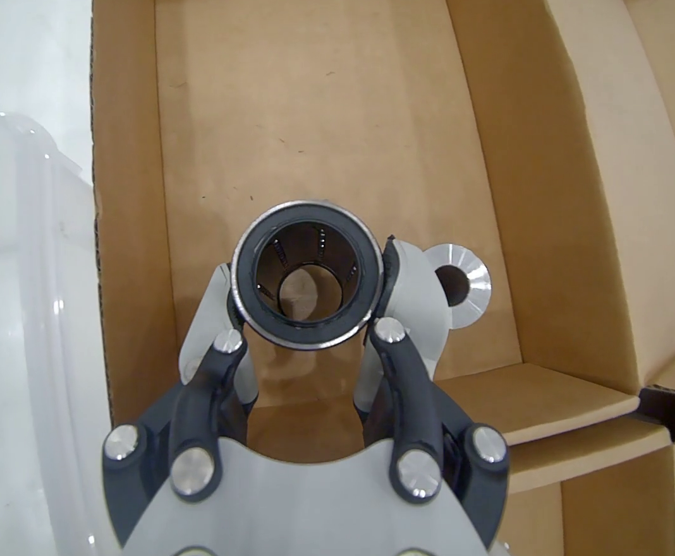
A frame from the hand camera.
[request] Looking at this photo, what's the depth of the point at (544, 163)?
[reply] 6.2 in.
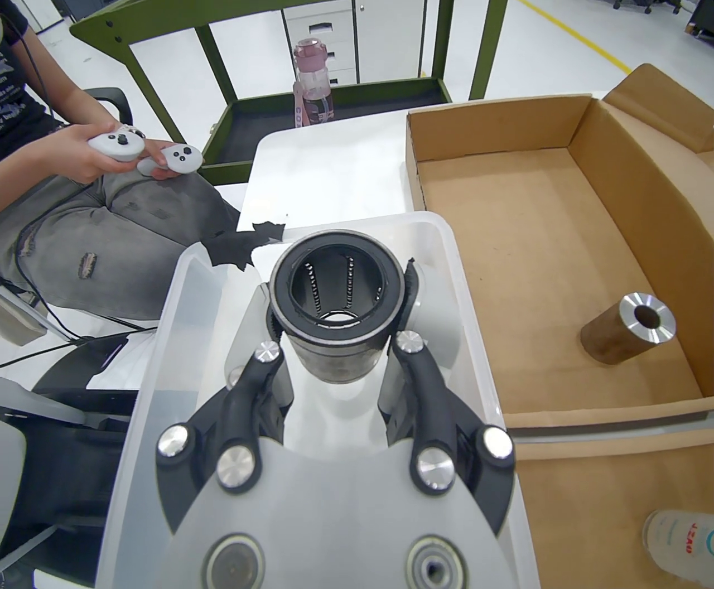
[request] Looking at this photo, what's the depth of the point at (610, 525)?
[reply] 5.9 in.
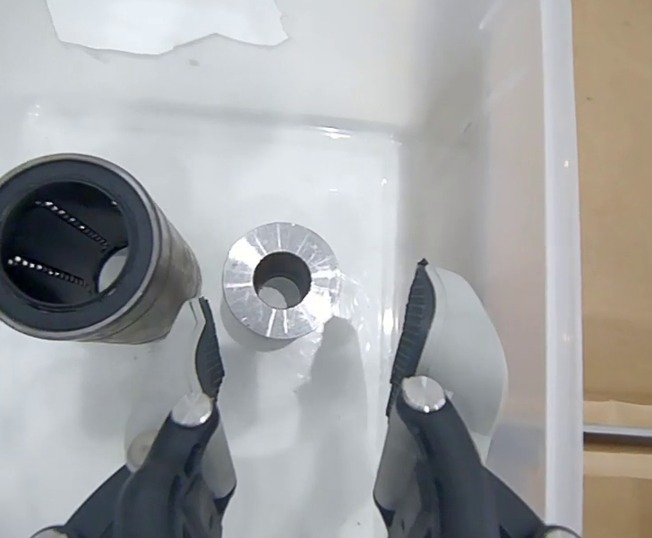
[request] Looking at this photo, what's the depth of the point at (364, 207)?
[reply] 7.9 in.
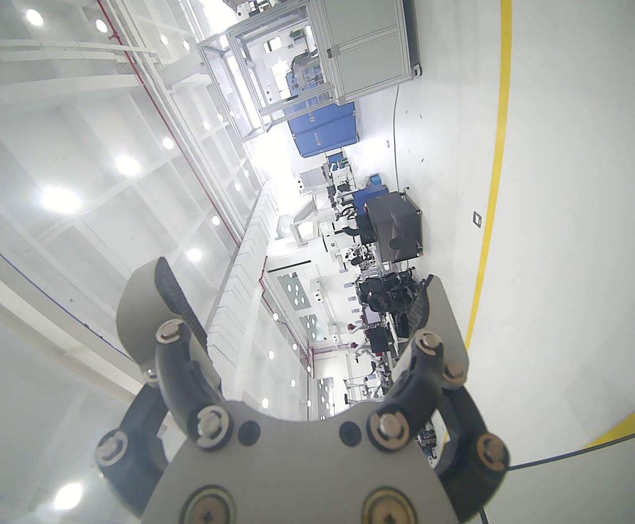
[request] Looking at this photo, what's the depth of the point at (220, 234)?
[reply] 247.6 in.
